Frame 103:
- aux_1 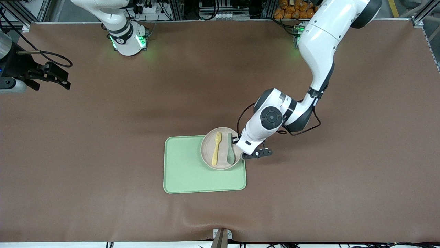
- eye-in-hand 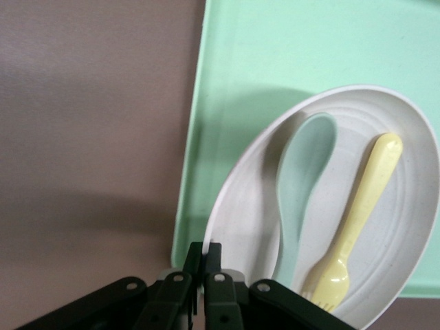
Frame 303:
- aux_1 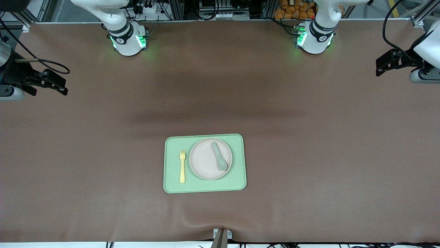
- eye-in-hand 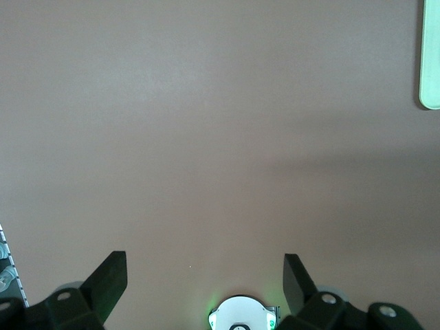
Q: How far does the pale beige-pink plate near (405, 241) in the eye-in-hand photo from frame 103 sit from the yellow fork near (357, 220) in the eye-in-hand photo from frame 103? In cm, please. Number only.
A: 5.3
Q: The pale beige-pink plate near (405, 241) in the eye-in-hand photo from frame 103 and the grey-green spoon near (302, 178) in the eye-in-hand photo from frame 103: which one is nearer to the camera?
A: grey-green spoon
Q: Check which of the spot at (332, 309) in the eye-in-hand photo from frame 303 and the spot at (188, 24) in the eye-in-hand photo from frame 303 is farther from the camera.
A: spot at (188, 24) in the eye-in-hand photo from frame 303
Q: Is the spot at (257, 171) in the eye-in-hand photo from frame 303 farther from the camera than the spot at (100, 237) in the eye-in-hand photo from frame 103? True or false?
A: True.
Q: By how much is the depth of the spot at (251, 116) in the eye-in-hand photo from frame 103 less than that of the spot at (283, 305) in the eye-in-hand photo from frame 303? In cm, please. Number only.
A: 52.2
